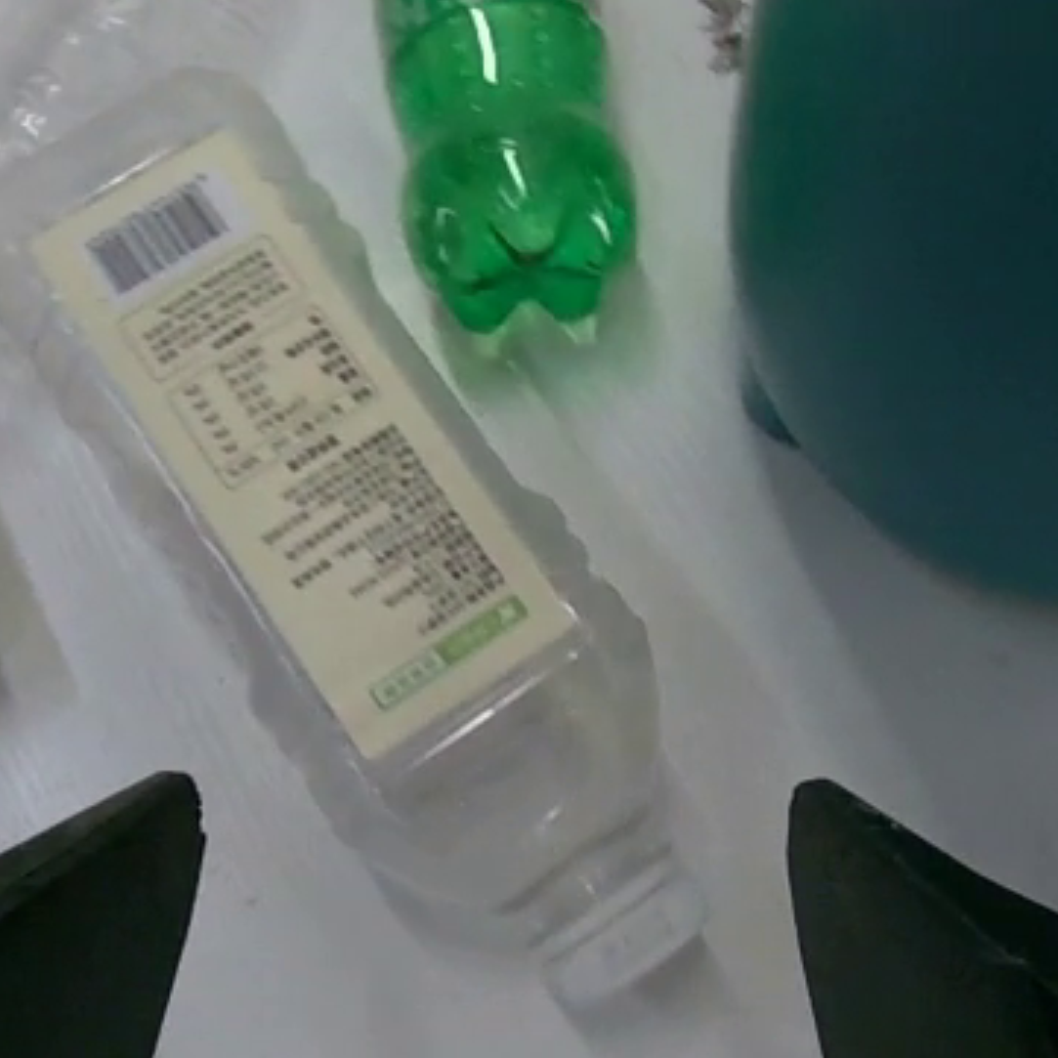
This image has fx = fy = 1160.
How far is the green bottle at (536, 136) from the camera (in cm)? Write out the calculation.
Actual size: about 5.1 cm
Opposite edges: (411, 153), (612, 126)
Size in the image = sqrt((612 - 411)^2 + (153 - 126)^2) = 203 px
Depth = focal length * actual size / size in the image = 1160 * 5.1 / 203 = 29.1 cm
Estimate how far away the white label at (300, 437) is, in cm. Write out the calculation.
Actual size: about 5.1 cm
Opposite edges: (197, 509), (400, 370)
Size in the image = sqrt((400 - 197)^2 + (509 - 370)^2) = 246 px
Depth = focal length * actual size / size in the image = 1160 * 5.1 / 246 = 24.0 cm
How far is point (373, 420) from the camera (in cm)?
24.1
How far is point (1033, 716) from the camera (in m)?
0.31
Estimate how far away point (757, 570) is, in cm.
31.7
